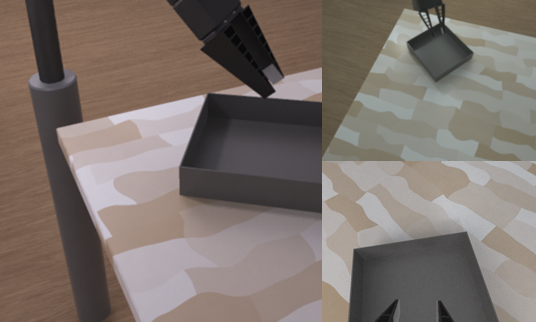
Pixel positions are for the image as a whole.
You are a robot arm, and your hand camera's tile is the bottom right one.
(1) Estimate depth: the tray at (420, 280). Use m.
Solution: Approx. 0.282 metres.
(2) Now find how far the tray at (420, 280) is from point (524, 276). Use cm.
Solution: Approx. 19.9 centimetres.
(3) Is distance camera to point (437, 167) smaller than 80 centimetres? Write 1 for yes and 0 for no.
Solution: 1
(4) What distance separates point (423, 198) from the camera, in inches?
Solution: Approx. 15.3 inches.
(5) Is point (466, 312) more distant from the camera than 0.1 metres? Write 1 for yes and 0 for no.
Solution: 1
